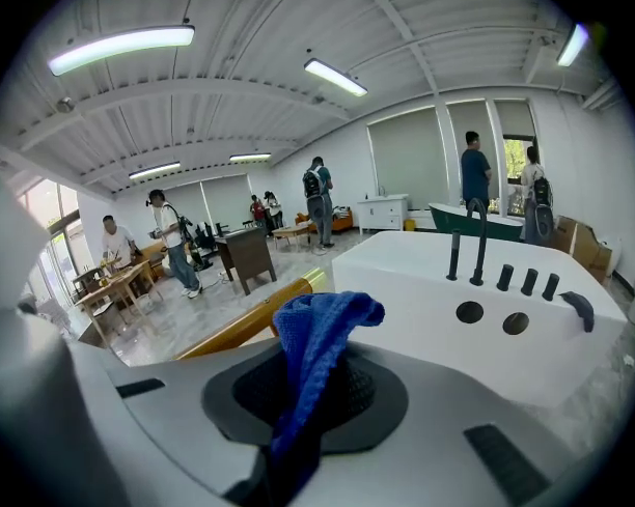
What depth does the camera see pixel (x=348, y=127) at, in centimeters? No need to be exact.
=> Depth: 317 cm.
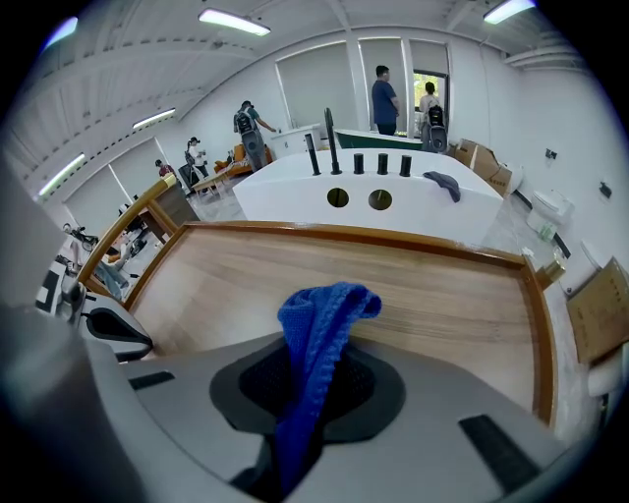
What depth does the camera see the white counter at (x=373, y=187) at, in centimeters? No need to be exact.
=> Depth: 60 cm.
